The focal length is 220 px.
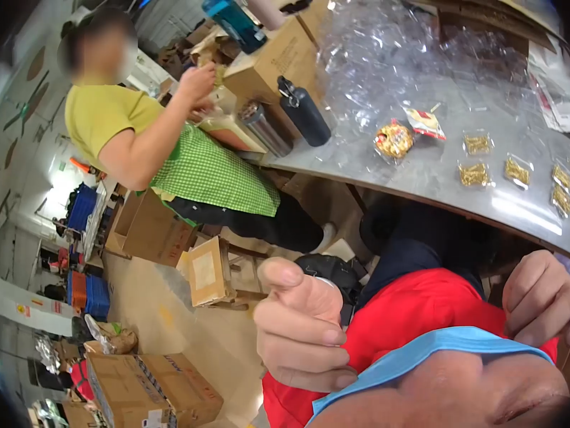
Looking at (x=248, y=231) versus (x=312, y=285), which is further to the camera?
(x=248, y=231)

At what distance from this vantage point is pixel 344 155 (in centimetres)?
51.1

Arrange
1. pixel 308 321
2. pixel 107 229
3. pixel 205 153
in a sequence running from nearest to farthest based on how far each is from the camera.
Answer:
pixel 308 321 < pixel 205 153 < pixel 107 229

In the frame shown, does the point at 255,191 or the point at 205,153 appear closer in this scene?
the point at 205,153

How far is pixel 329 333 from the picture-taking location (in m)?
0.106

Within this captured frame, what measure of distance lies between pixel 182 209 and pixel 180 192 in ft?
0.233

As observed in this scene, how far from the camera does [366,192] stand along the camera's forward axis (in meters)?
1.189

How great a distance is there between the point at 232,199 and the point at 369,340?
0.532 meters

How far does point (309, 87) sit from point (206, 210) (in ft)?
1.541

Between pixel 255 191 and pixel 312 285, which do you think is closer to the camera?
pixel 312 285

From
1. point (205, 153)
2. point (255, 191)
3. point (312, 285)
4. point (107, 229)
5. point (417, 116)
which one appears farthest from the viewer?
point (107, 229)

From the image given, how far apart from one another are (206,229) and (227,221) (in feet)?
4.116

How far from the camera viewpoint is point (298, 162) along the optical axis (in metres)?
0.576

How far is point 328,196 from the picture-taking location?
1344mm

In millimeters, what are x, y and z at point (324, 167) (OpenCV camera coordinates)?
(96, -114, 528)

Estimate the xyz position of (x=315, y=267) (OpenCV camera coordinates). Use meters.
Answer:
(0.095, 0.169, 0.671)

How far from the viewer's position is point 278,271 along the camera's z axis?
11.3 cm

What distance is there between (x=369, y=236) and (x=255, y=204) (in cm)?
66.2

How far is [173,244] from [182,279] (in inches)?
21.64

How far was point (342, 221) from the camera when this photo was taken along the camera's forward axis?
4.080ft

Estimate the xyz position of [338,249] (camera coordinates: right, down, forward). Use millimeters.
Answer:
(181, 120, 721)

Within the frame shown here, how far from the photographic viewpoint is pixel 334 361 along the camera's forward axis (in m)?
0.104

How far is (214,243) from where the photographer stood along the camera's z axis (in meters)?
1.063
